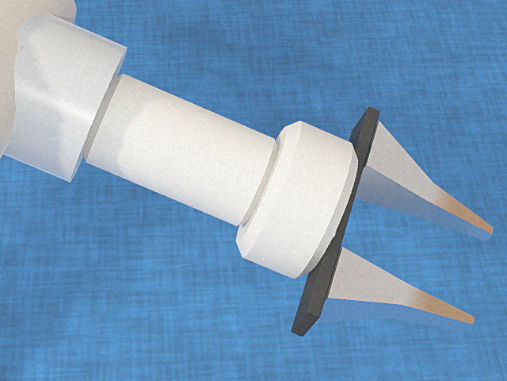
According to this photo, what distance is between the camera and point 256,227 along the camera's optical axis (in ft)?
1.735

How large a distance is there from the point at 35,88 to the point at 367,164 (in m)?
0.152

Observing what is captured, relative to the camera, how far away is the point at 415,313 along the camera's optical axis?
542 mm

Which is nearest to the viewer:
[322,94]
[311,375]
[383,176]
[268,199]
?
[268,199]

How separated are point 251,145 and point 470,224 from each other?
0.113 metres

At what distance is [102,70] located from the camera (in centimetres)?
51.8

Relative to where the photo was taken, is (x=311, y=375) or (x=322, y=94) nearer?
(x=311, y=375)

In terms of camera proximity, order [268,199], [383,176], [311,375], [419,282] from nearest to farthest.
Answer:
[268,199] < [383,176] < [311,375] < [419,282]

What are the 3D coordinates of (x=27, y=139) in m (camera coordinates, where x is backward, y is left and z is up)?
(-0.519, 0.095, 0.021)

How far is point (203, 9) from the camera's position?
1.220 m

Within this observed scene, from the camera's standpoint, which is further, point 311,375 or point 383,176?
point 311,375

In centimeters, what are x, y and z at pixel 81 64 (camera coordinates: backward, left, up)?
(-51.7, 7.2, 5.3)

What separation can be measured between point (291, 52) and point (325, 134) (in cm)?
63.9

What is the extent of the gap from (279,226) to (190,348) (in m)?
0.408

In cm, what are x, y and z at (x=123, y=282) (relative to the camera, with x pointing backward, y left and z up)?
(-96.0, 10.1, -7.1)

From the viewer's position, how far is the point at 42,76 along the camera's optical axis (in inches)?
20.14

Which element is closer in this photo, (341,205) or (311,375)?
(341,205)

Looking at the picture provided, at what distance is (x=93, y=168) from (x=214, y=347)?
0.218 metres

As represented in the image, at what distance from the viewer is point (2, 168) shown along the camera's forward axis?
104.7 cm

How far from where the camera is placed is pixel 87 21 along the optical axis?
1.199 metres

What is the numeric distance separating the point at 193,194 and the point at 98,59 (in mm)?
71

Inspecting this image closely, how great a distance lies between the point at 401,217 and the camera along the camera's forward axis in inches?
40.21

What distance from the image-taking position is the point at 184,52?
1.169 m
